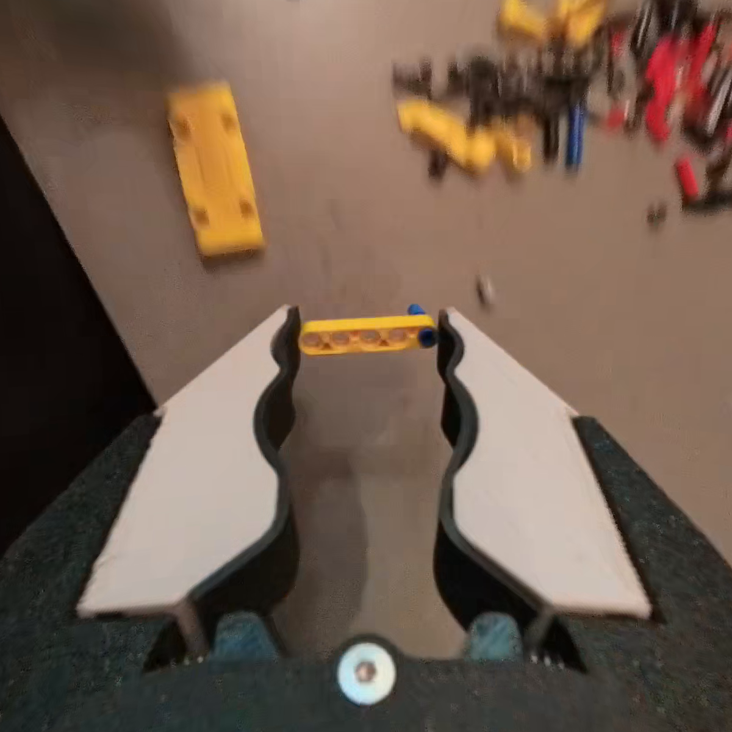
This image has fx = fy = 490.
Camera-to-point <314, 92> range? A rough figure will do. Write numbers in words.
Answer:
Nineteen centimetres
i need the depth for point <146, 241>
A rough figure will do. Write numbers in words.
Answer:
Eighteen centimetres
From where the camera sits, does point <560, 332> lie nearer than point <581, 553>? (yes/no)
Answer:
No
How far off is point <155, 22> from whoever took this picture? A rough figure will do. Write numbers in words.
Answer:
Eighteen centimetres
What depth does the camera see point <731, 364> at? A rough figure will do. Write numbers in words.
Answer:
Twenty centimetres
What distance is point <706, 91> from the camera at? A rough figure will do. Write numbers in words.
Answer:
Twenty centimetres
